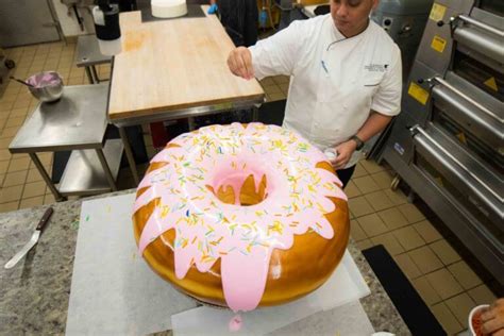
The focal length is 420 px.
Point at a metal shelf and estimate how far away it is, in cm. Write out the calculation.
Pixel: (90, 170)
Endpoints: (60, 191), (123, 147)
Apparent size = √((123 − 60)² + (191 − 147)²) = 77 px
Real size ≈ 58.9 cm
Distance from the camera = focal length × real size ÷ apparent size = 420 × 58.9 ÷ 77 = 321.3 cm
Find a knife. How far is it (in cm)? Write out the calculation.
Pixel: (31, 240)
Endpoints: (9, 268), (52, 210)
Apparent size = √((52 − 9)² + (268 − 210)²) = 72 px
Real size ≈ 27.7 cm
Distance from the camera = focal length × real size ÷ apparent size = 420 × 27.7 ÷ 72 = 161.6 cm
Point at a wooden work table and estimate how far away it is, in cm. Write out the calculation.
Pixel: (173, 73)
Endpoints: (112, 86), (254, 80)
Apparent size = √((254 − 112)² + (86 − 80)²) = 142 px
Real size ≈ 88.2 cm
Distance from the camera = focal length × real size ÷ apparent size = 420 × 88.2 ÷ 142 = 260.9 cm
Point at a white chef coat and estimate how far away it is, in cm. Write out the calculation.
Pixel: (332, 78)
Endpoints: (249, 48), (400, 102)
Apparent size = √((400 − 249)² + (102 − 48)²) = 160 px
Real size ≈ 73.2 cm
Distance from the camera = focal length × real size ÷ apparent size = 420 × 73.2 ÷ 160 = 192.2 cm
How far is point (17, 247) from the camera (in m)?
1.618
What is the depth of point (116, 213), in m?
1.730
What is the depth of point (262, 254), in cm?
124.9
